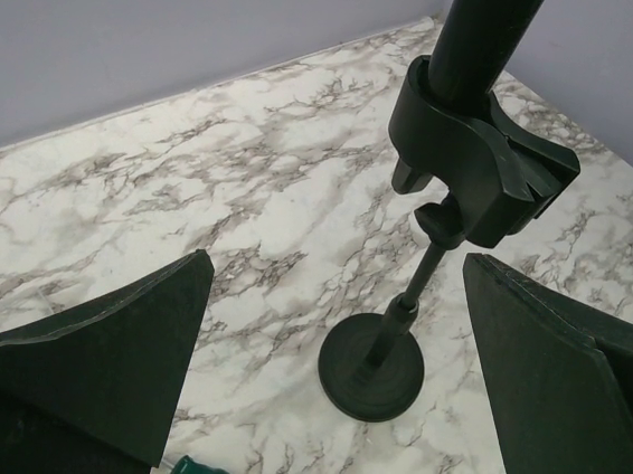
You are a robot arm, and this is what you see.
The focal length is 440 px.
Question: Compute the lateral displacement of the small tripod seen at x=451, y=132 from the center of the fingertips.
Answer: Right: 5.0 cm

